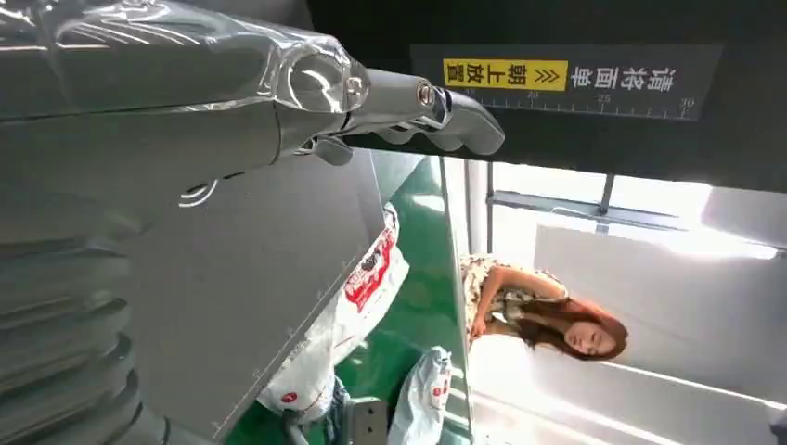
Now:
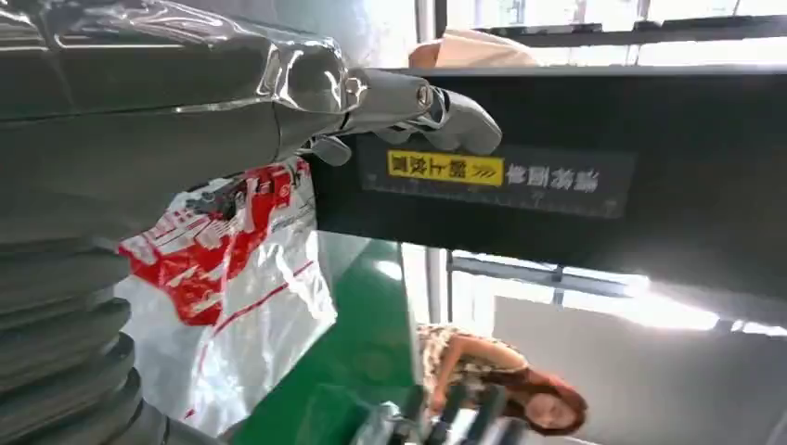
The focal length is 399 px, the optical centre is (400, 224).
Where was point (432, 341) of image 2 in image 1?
[473, 271]
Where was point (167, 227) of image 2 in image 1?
hidden
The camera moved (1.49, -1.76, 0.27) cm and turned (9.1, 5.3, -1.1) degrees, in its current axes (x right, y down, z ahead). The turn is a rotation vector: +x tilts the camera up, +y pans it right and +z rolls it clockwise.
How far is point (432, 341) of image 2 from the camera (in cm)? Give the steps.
Match in image 1: (473, 271)
Lens distortion: small
Corrected for the turn = (473, 271) rotated by (-9.1, -5.3, 1.1) degrees = (435, 337)
Parallax in y = 337 - 341 = -4 px, too small to triangulate
Estimated depth ~ 185.3 cm
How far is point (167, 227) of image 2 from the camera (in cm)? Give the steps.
Match in image 1: hidden, so can't triangulate
Estimated depth ~ 20.9 cm
